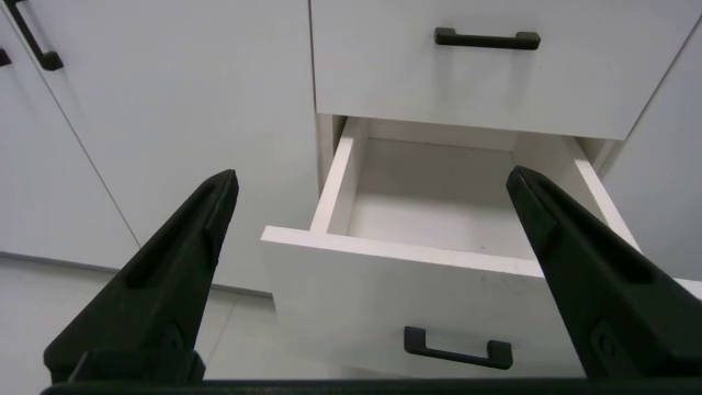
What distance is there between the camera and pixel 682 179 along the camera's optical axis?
0.443 m

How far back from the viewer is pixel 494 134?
0.667 m

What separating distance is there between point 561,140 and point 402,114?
23.9 centimetres

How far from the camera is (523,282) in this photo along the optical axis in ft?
0.934

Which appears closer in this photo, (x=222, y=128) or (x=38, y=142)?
(x=222, y=128)

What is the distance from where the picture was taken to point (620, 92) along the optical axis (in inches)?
15.27

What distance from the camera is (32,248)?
771mm

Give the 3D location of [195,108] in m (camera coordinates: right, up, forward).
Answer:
(-0.202, 0.125, 0.478)

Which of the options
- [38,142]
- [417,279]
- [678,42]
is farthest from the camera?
[38,142]

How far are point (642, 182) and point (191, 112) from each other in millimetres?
589

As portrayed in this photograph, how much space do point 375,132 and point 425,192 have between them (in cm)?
16.9

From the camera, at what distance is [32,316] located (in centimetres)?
82.4

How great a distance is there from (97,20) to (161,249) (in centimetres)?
47.4

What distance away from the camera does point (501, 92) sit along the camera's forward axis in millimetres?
405

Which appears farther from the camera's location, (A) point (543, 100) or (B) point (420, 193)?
(B) point (420, 193)

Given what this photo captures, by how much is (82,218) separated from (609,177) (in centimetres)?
85.4

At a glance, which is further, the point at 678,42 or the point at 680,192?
the point at 680,192

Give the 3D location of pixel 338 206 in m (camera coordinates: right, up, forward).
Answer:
(-0.012, -0.005, 0.421)

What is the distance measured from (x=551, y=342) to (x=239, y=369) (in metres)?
0.594

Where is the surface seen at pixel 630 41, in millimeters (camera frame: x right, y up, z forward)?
(278, 159, 356)

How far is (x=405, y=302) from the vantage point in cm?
32.2

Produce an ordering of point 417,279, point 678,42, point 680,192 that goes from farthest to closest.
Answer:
point 680,192, point 678,42, point 417,279

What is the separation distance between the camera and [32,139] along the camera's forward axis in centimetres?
56.6
